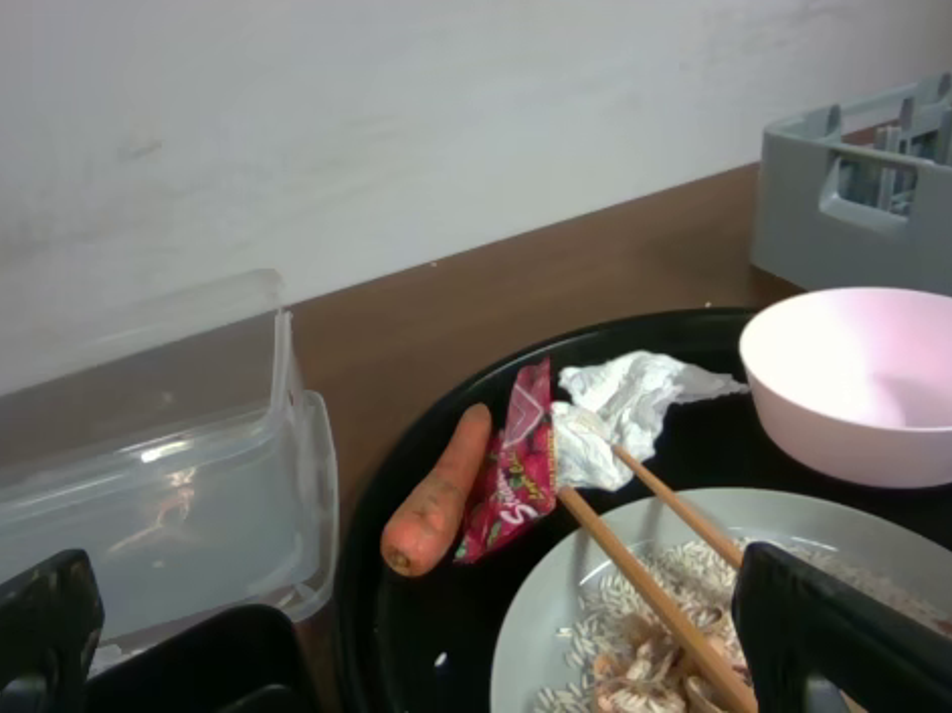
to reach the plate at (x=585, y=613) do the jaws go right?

yes

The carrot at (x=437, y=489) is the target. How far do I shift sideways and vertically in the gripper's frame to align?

Move 0.008 meters right and 0.130 meters down.

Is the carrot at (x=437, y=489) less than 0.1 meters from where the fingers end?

no

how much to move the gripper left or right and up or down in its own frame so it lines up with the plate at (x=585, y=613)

Move 0.068 meters right and 0.143 meters down.

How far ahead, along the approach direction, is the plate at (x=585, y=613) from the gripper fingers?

Roughly 0.123 meters ahead of the tips.

